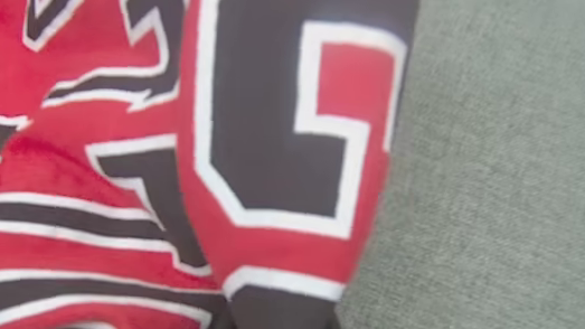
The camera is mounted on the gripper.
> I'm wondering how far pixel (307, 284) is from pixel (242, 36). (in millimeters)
About 34 millimeters.
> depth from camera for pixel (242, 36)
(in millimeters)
73 millimeters or so.
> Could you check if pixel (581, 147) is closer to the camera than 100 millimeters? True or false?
False
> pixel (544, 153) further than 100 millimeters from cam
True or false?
True
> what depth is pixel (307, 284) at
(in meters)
Around 0.071 meters.
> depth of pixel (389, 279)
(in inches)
I'd say 5.2 inches.
